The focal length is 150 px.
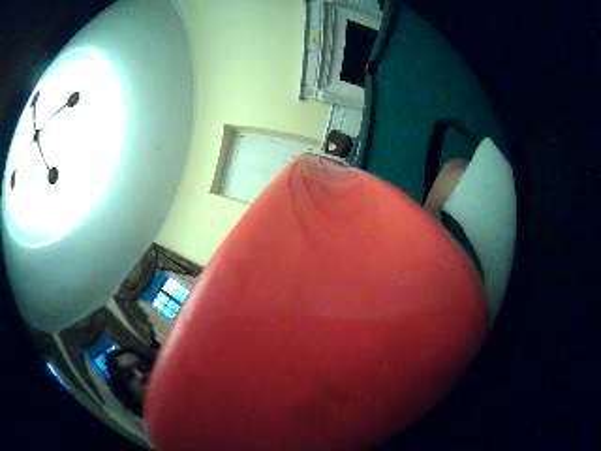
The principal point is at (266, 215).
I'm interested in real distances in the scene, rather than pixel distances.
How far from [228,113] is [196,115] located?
0.882m

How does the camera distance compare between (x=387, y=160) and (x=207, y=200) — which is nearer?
(x=387, y=160)

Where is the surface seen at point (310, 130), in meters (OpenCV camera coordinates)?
(0.765, -1.476, 2.228)

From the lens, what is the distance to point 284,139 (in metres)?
2.713

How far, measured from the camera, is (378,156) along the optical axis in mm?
463

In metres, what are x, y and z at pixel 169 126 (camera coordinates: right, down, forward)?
(-2.129, -1.970, 2.497)

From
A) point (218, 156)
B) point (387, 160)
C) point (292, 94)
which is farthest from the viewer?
point (218, 156)

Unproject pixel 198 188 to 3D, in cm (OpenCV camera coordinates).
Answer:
(-155.0, -61.4, 308.8)

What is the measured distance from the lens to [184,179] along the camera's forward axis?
3.196 meters

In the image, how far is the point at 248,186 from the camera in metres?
3.027

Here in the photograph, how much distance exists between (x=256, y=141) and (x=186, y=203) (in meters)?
2.081

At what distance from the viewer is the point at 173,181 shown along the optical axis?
306.7 centimetres

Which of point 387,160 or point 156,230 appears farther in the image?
point 156,230

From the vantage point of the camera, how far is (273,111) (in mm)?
2286

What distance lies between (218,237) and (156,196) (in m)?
1.802

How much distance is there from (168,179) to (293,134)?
114.34 inches

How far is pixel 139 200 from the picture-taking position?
2.461m

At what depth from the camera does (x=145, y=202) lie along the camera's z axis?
101.98 inches

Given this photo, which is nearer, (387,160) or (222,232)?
(387,160)

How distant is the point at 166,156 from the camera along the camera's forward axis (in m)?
2.717

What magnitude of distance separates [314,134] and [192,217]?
114.67 inches

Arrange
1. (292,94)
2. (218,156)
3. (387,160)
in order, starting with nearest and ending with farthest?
(387,160)
(292,94)
(218,156)

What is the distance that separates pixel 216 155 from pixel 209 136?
1.613 ft
